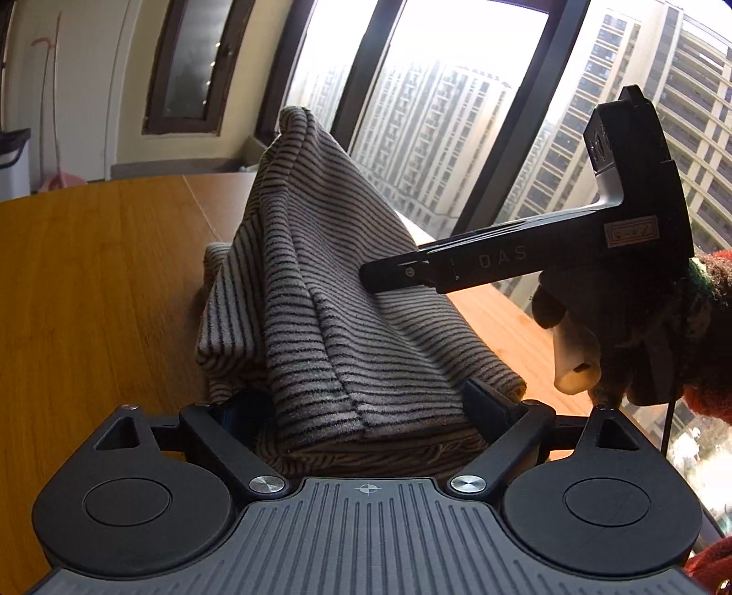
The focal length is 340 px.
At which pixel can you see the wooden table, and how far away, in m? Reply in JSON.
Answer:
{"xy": [92, 284], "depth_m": 0.179}

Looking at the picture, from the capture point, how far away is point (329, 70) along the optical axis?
1320 millimetres

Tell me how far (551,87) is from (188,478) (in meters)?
0.995

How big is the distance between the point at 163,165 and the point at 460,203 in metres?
1.493

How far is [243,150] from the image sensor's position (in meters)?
1.737

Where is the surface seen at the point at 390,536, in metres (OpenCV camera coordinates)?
(0.004, 0.039, 0.048)

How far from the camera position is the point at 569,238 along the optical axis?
122mm

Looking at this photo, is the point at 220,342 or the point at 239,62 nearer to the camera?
the point at 220,342

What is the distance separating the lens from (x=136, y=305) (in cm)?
18.4

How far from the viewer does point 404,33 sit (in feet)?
3.239

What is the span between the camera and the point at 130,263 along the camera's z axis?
0.685 ft

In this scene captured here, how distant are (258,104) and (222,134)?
0.258m

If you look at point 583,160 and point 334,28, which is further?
point 334,28

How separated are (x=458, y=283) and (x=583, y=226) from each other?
6.0cm

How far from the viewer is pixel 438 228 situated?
3.619 ft

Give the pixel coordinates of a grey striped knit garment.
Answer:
[330,293]

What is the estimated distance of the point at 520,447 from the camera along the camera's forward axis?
0.073 m

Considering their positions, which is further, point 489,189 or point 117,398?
point 489,189

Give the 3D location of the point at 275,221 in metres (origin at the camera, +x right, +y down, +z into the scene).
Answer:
(-0.035, -0.030, 0.124)
